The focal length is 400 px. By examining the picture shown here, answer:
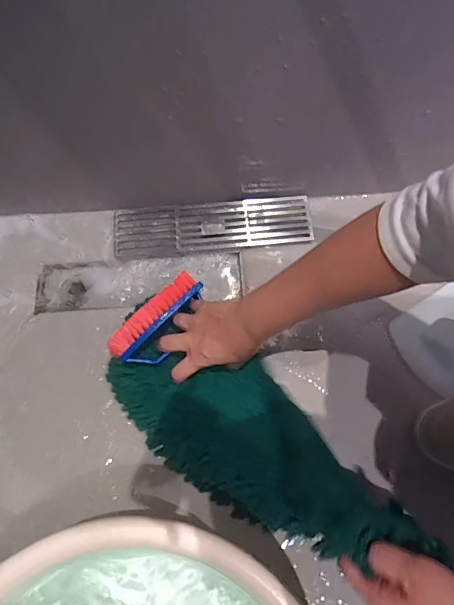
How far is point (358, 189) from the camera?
614mm

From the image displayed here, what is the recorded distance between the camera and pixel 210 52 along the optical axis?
0.400m

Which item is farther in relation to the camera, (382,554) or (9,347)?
(9,347)

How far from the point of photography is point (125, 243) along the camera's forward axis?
0.599 metres

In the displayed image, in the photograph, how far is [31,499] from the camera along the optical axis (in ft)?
1.581

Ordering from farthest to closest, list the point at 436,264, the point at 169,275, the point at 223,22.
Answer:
the point at 169,275, the point at 223,22, the point at 436,264

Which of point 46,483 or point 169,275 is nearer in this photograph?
point 46,483

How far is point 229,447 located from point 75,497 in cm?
19.2

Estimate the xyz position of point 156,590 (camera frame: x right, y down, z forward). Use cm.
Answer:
(-7.3, 29.8, 42.0)

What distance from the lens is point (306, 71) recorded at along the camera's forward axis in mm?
425

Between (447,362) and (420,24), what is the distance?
39.0 centimetres

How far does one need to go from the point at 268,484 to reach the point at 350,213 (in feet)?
1.357

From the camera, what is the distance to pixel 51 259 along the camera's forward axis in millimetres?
609

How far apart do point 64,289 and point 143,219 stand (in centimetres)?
16.2

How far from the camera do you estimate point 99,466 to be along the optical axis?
49.5cm

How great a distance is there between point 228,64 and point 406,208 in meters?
0.247

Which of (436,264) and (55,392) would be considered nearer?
(436,264)

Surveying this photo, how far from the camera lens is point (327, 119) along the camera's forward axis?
48.7cm

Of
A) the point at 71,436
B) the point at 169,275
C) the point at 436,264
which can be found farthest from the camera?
the point at 169,275

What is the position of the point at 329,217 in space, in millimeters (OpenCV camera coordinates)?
(158, -132, 623)

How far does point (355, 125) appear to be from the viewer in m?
0.498

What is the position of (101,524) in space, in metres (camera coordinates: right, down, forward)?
(-0.110, 0.194, 0.354)

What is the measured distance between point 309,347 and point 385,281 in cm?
22.9
